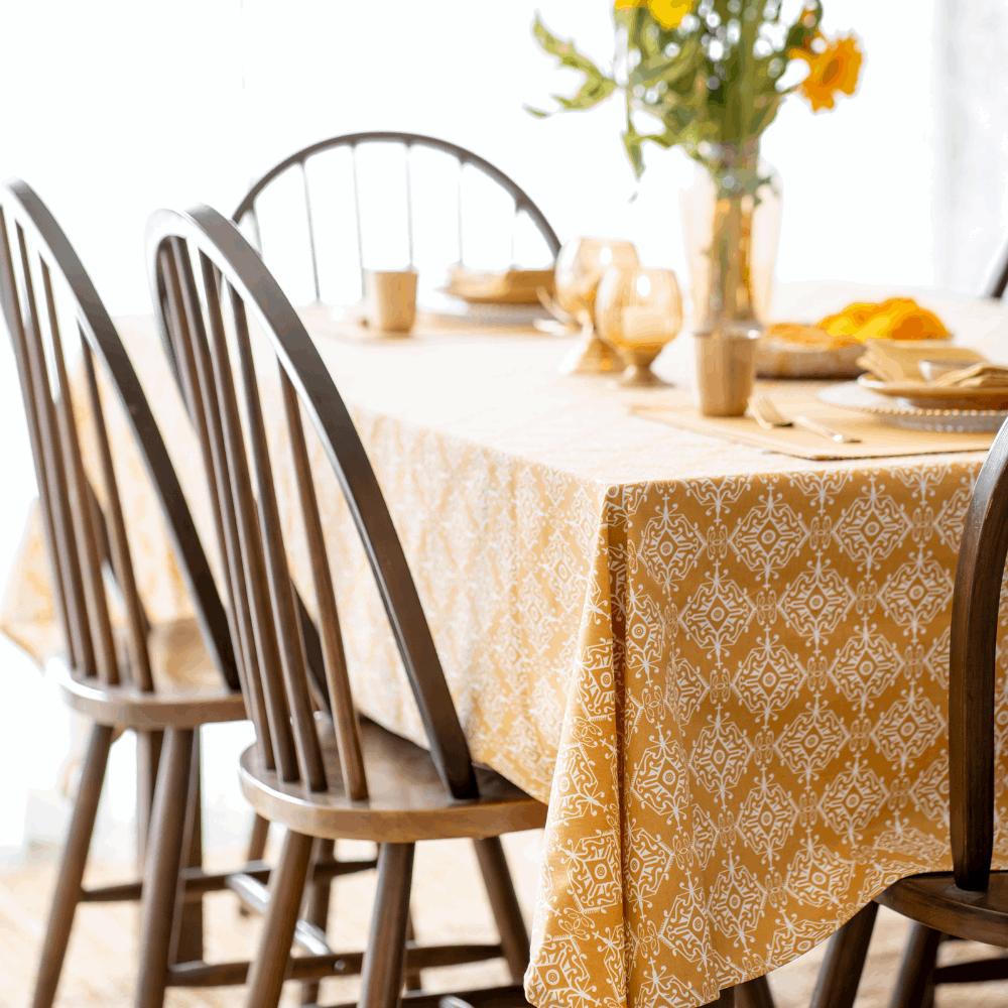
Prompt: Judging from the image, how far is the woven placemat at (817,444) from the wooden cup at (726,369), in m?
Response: 0.20 m

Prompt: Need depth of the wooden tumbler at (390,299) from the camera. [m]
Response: 3.01 m

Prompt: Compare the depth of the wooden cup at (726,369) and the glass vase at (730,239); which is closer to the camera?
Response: the wooden cup

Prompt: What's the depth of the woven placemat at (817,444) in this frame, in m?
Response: 2.14 m

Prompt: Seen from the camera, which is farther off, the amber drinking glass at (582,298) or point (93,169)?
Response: point (93,169)

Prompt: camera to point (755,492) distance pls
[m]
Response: 1.99 m

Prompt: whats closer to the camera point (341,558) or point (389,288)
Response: point (341,558)

